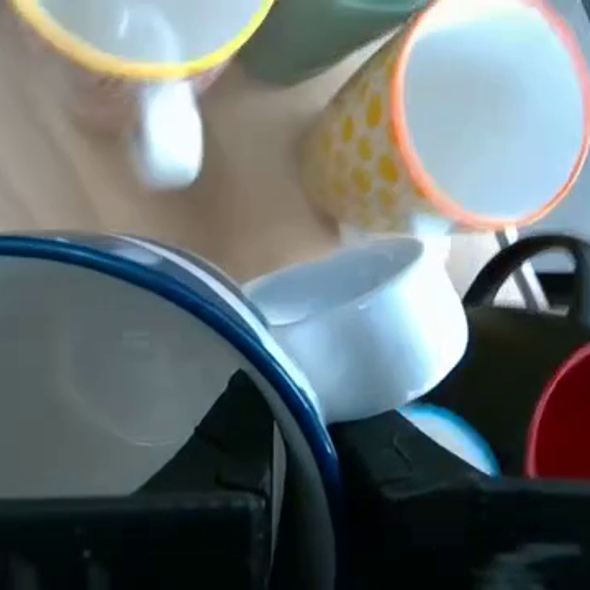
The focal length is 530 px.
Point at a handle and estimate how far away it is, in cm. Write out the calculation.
Position in the image: (167, 141)
Edges: (168, 82), (168, 187)
Apparent span = 187 − 82 = 105 px
Actual span ≈ 3.3 cm
Depth = focal length × actual span / apparent span = 530 × 3.3 / 105 = 16.7 cm
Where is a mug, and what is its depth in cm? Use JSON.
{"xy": [444, 146], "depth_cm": 18.4}
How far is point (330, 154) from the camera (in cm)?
23.2
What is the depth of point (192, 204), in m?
0.265
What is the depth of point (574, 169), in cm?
19.7
